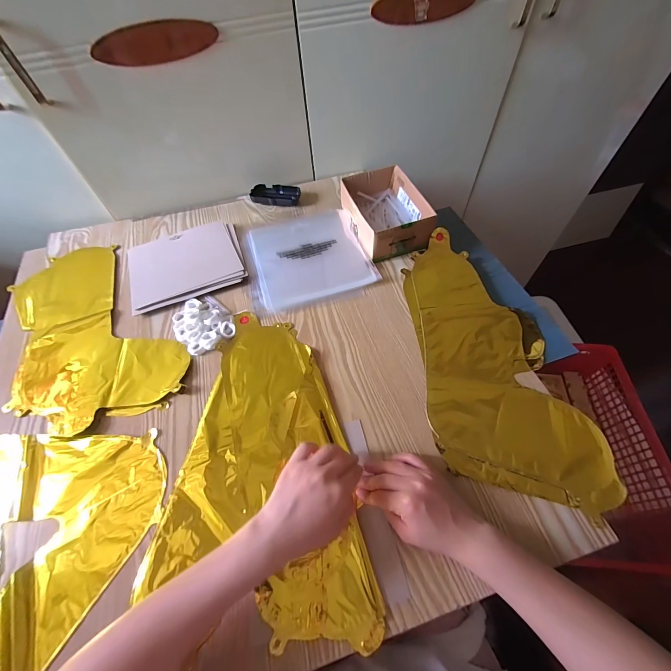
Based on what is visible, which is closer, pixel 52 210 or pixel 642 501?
pixel 642 501

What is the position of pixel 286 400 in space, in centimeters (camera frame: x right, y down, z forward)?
(-7.0, 9.3, 44.5)

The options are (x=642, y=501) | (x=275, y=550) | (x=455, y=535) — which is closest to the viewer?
(x=275, y=550)

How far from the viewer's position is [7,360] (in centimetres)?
51.0

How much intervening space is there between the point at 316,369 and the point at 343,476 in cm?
17.1

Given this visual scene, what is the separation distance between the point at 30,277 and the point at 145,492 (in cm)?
52.5

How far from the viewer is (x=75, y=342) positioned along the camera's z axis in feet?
1.718

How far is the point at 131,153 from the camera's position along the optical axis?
61.4 cm

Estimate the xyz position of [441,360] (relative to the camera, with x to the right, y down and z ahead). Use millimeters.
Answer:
(160, 37, 464)

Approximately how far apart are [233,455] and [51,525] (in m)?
0.231

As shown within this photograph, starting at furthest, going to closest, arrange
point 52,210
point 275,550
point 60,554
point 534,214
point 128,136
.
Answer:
point 534,214 → point 52,210 → point 128,136 → point 60,554 → point 275,550

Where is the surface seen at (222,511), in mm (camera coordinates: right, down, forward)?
(-136, 213, 374)

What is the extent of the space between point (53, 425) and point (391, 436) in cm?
48.5

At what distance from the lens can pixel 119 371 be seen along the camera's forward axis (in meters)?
0.485

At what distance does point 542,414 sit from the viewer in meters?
0.414

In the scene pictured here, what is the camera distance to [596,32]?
98.3cm

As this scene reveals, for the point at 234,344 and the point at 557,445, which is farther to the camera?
the point at 234,344

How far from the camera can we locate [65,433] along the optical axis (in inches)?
17.03

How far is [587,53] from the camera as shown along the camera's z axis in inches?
40.58

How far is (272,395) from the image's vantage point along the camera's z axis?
1.480ft

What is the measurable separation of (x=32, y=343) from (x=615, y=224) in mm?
2440

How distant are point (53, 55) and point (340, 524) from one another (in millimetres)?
799

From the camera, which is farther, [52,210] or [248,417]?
[52,210]
